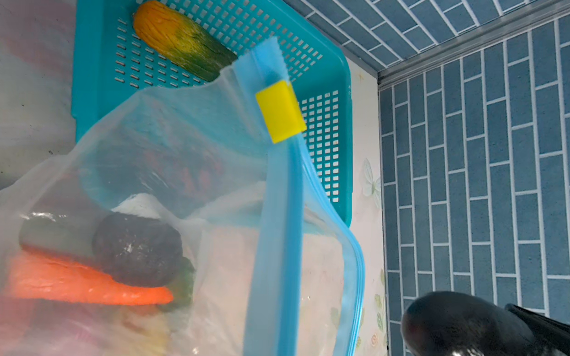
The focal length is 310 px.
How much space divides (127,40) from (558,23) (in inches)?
29.40

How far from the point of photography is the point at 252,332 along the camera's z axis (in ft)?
0.28

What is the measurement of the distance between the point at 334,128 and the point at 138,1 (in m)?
0.27

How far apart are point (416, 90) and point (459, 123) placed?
0.14 metres

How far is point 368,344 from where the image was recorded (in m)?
0.64

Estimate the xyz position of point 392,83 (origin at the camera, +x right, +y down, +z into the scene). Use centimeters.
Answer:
(27.9, -22.2, 84.6)

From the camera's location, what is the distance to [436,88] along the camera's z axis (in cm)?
77.7

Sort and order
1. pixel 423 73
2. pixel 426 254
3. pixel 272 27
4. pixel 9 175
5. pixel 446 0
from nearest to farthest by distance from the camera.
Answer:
pixel 9 175 < pixel 272 27 < pixel 446 0 < pixel 426 254 < pixel 423 73

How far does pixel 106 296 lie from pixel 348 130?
34.8 cm

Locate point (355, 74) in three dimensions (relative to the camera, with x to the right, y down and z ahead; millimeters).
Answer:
(159, -210, 736)

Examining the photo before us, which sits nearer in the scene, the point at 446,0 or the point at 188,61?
the point at 188,61

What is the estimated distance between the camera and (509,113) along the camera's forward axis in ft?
2.17

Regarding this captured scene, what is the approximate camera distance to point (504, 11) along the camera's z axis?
66.1 centimetres

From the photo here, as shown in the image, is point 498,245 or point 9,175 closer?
point 9,175

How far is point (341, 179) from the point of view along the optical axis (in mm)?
440

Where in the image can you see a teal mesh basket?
[96, 49]

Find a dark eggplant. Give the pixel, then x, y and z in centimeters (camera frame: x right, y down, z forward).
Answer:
(476, 347), at (8.2, 6.7, 12.2)

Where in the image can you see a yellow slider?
(280,110)

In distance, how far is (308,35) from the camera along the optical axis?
1.409 ft

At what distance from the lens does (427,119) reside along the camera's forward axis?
0.78 meters
